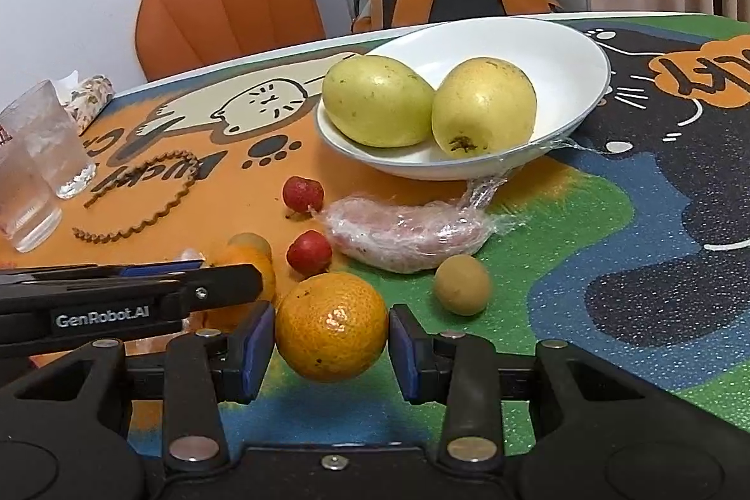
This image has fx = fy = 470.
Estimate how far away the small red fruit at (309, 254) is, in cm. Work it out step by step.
Actual size ~ 2.4 cm
Edges: (295, 270), (326, 238)
Size in pixels = sqrt((326 - 295)**2 + (270 - 238)**2) = 45 px
Depth = focal length * actual size / size in pixels = 470 * 2.4 / 45 = 25.1 cm
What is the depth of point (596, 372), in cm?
7.5
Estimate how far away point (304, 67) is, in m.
0.54
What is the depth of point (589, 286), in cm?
19.7
